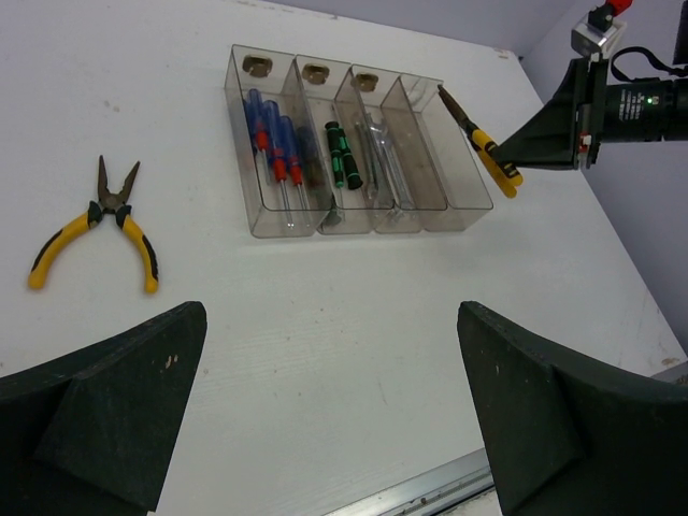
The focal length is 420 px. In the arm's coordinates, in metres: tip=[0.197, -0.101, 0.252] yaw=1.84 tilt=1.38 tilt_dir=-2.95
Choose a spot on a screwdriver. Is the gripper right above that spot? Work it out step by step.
Screwdriver: at (271, 110)
Spot straight below the gripper: (225, 411)
Gap right in the picture ≈ 0.007 m
Gap up in the picture ≈ 0.354 m
Picture right, in the arm's axes = (cos(yaw), sin(yaw)) = (cos(1.84), sin(1.84)) = (-0.266, 0.964)
Picture up, in the arm's axes = (-sin(yaw), cos(yaw)) = (-0.964, -0.266)
Move = gap right · picture right + gap up · picture up = 0.007 · (-0.266, 0.964) + 0.354 · (-0.964, -0.266) = (-0.343, -0.087) m
Goal = tip + move = (0.197, -0.101) + (-0.343, -0.087) = (-0.146, -0.188) m
Distance to move = √((-0.343)² + (-0.087)²) = 0.354 m
Lined up (within 0.02 m)? 0.354 ≥ 0.02, so no
